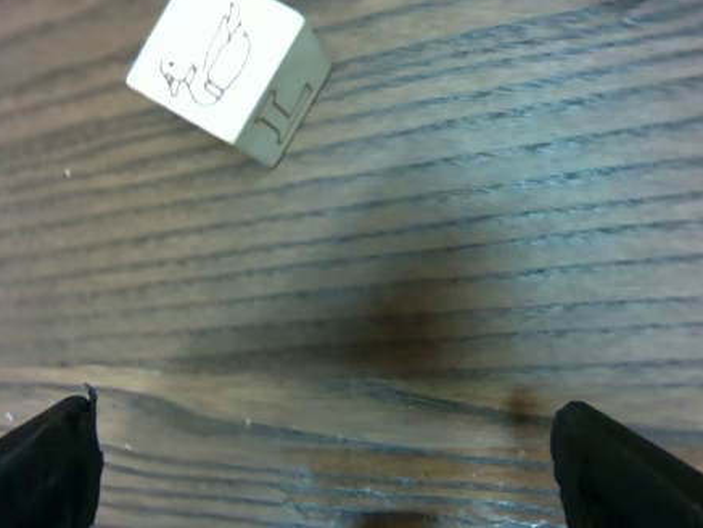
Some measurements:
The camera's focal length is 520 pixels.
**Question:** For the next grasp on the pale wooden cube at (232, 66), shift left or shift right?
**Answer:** left

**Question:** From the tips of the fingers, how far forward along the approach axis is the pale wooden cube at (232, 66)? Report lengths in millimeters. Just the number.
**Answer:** 42

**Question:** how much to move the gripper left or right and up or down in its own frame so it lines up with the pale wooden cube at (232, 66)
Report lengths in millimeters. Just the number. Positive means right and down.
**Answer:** (-22, -58)

